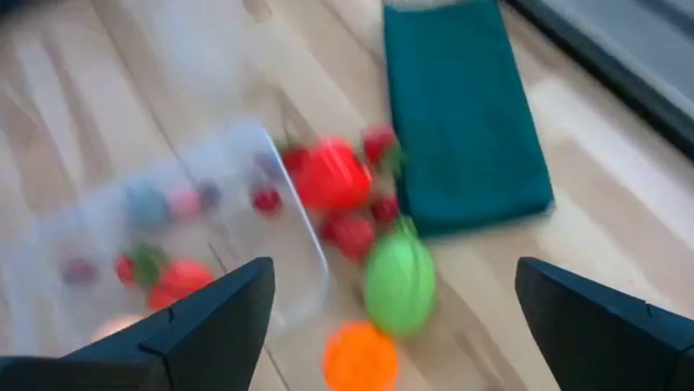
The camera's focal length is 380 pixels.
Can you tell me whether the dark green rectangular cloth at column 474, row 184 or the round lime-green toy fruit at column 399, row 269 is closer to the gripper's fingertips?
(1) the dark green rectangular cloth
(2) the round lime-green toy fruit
2
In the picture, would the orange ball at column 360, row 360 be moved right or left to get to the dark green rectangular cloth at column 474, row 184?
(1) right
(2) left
1
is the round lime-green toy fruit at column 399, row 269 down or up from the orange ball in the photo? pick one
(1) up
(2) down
1
